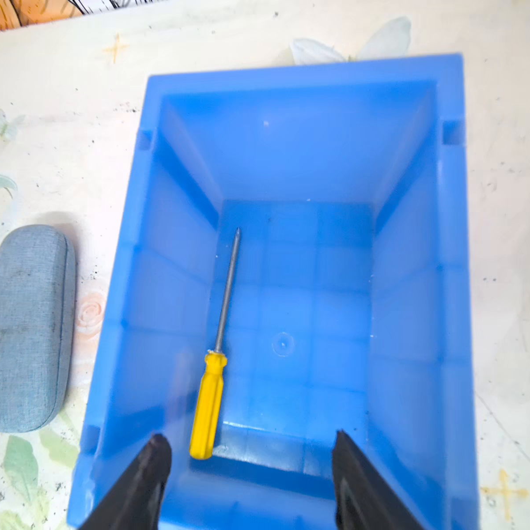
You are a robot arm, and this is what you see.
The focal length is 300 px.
To reach the grey-blue case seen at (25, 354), the hand has to go left.
To reach the screwdriver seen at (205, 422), the hand has to go left.
The gripper's remaining advance to be level with the screwdriver is 86 mm.
